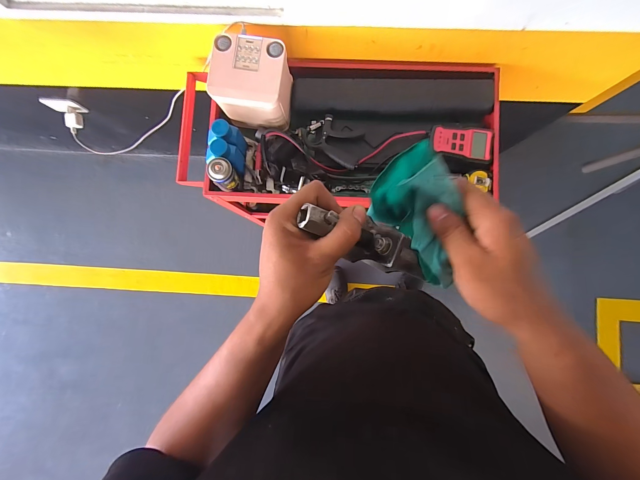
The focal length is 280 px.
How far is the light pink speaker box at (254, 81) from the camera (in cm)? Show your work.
Edge pixels: (250, 35), (250, 128)
True size ≈ 21.2 cm
Size in the image = 128 - 35 = 93 px
Distance from the camera = focal length * true size / size in the image = 280 * 21.2 / 93 = 63.8 cm
